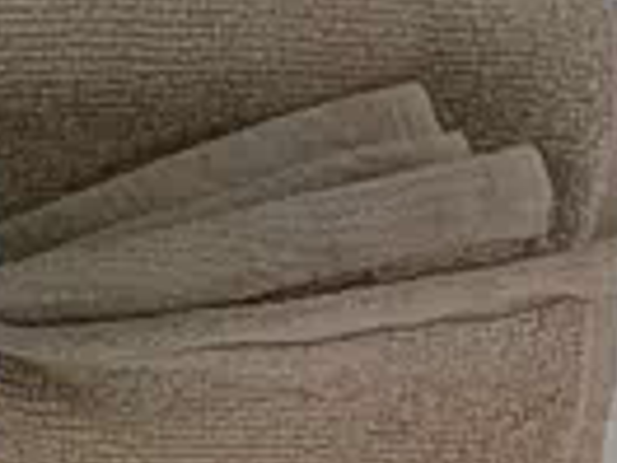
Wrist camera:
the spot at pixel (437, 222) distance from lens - 8.3 in
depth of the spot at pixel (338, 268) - 7.7 in
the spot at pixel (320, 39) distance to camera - 8.9 in
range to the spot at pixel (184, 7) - 8.7 in
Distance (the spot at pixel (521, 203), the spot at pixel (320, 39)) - 2.2 in
